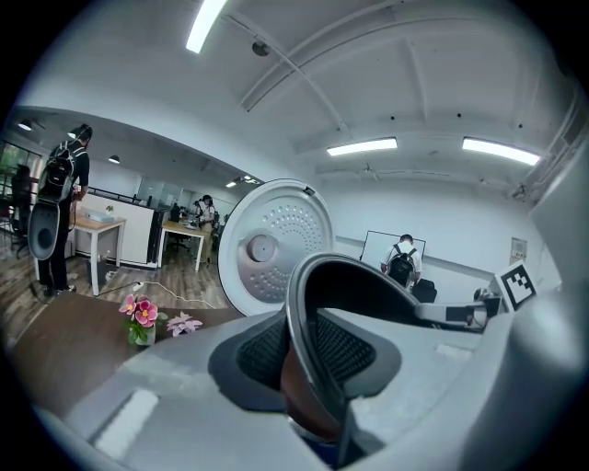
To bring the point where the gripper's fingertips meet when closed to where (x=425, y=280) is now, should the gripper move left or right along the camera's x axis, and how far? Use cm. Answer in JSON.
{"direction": "right", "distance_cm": 233.2}

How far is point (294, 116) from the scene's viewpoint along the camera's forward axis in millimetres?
2176

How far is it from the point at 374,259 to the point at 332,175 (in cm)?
245.7

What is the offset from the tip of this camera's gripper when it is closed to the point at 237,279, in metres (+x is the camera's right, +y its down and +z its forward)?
(-0.097, 0.003, 0.078)

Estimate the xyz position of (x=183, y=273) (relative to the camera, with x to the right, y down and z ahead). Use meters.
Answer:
(-1.994, 0.576, 1.956)

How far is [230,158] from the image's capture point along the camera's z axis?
2.217 meters

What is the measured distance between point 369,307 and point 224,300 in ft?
6.789

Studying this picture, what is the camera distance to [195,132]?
1.656 m

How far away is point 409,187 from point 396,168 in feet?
1.706

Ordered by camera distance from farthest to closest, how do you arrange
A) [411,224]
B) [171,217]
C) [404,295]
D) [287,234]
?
[171,217]
[411,224]
[287,234]
[404,295]

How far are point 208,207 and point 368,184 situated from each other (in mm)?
3788

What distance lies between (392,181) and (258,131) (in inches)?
124.06

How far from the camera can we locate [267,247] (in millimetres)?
213

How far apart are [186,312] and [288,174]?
3.356 metres

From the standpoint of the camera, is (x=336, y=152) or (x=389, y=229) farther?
(x=389, y=229)

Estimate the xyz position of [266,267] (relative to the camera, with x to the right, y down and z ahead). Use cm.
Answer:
(-5.5, 4.5, 22.5)

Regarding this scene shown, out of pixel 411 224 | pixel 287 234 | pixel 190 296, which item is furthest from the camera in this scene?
pixel 411 224

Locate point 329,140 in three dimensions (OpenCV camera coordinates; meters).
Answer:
(0.659, -2.160, 2.574)

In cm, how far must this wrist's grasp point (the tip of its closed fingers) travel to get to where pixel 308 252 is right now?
18.7

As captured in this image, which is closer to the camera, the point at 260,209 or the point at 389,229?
the point at 260,209

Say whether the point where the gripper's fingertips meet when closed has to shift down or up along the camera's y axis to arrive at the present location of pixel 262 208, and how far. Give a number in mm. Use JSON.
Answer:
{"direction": "up", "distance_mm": 102}

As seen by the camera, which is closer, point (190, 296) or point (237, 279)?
point (237, 279)

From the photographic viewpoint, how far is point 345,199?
3.453 metres

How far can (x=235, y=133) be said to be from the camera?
6.939 feet

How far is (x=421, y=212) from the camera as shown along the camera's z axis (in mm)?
2245

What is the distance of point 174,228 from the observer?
197.9 centimetres

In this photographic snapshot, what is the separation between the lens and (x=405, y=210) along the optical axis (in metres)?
2.478
